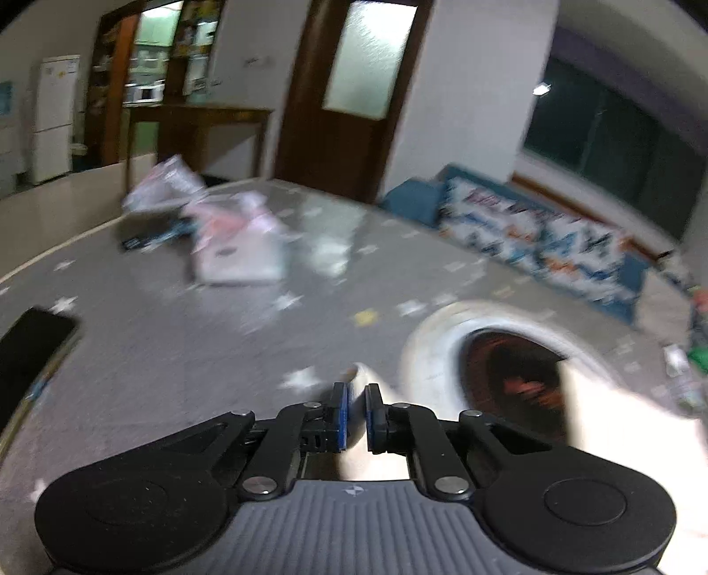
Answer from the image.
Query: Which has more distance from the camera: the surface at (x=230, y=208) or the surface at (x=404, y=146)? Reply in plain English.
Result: The surface at (x=404, y=146) is the farther one.
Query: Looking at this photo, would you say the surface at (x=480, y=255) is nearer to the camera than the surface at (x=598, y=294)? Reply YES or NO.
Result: YES
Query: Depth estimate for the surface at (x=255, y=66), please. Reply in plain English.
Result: 1.88 m, roughly.
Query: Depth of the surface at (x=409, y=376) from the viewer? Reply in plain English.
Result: 0.26 m.
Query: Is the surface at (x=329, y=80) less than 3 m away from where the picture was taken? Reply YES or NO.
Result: YES
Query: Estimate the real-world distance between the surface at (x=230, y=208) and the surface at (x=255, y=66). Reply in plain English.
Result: They're about 2.42 m apart.
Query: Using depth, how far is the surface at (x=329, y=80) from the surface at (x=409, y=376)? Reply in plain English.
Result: 2.60 m
